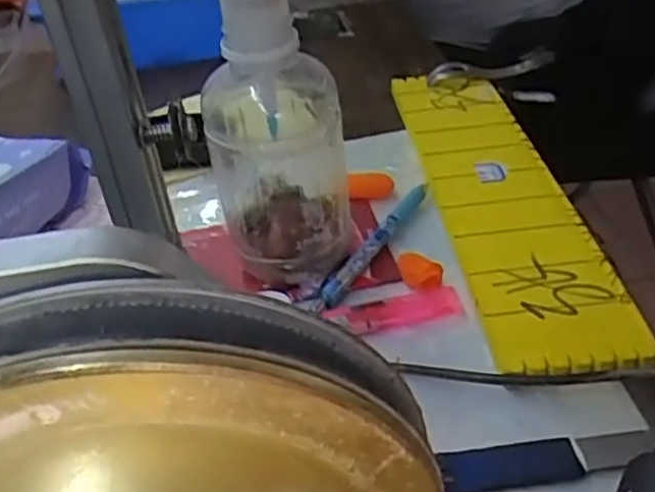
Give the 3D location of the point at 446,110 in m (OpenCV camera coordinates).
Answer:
(0.096, -0.109, 0.564)

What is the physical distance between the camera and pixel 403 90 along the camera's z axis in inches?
23.76

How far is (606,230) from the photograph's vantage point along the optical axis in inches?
48.42

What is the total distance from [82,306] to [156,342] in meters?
0.018

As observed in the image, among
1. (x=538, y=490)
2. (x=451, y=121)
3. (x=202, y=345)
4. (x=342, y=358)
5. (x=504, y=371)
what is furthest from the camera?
(x=451, y=121)

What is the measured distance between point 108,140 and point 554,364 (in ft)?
0.768

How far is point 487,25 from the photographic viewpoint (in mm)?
791

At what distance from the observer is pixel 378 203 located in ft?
1.636

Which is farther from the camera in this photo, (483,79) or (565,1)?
(565,1)

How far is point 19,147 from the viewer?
51.2 centimetres

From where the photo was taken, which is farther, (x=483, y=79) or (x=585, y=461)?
(x=483, y=79)

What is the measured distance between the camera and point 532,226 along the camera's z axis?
431mm

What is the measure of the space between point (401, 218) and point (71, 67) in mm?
248

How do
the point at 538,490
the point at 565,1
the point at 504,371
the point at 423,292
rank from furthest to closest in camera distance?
1. the point at 565,1
2. the point at 423,292
3. the point at 504,371
4. the point at 538,490

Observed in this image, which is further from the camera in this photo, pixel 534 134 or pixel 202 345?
pixel 534 134

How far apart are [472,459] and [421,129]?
0.965 ft

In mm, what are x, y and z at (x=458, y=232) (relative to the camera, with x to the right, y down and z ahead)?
(82, -8, 439)

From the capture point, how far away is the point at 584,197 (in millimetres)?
1156

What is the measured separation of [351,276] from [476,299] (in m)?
0.075

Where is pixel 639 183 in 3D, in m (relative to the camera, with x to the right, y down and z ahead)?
(0.406, -0.081, 0.918)

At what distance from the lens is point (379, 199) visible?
1.636 ft

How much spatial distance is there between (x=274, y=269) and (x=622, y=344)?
0.194 meters

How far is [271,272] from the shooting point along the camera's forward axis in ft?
1.376
